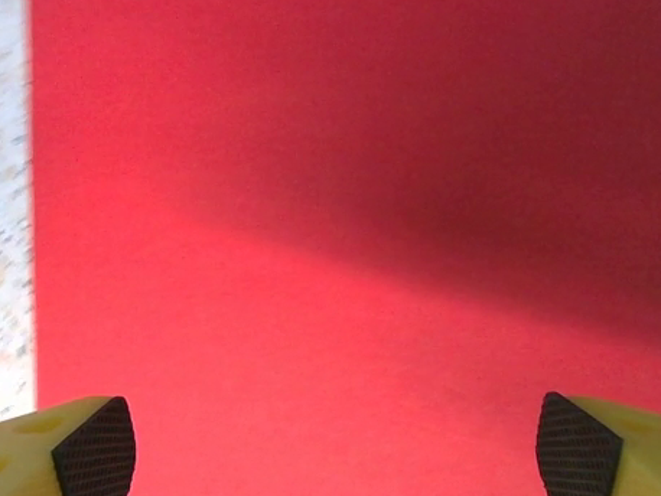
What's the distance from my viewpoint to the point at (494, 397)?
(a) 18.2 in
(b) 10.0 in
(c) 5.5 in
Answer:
(c) 5.5 in
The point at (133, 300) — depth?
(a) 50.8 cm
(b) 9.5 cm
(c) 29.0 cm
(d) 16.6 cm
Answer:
(d) 16.6 cm
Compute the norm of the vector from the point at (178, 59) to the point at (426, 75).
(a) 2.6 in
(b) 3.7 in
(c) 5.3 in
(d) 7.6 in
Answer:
(a) 2.6 in
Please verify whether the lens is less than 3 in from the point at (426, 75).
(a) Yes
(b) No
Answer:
(b) No
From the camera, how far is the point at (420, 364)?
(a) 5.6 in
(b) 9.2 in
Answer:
(a) 5.6 in
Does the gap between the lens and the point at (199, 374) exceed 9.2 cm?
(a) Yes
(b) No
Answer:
(a) Yes
